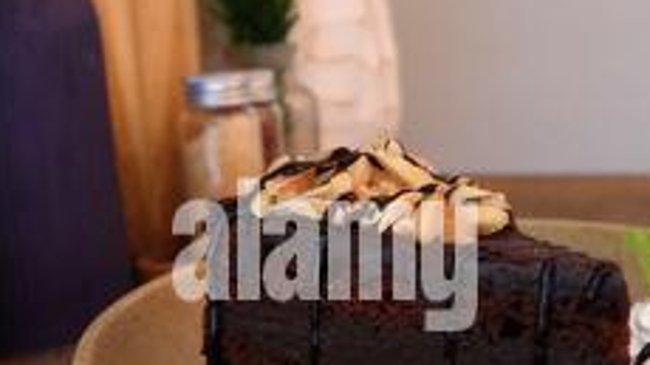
1. How far is the jar lid at (233,89) from where the picture was taken?
Approximately 27.0 inches.
2. distance camera the surface at (244,154)
Approximately 28.2 inches.
3. Give me the range from the camera to the purple bottle at (29,128).
Approximately 24.2 inches.
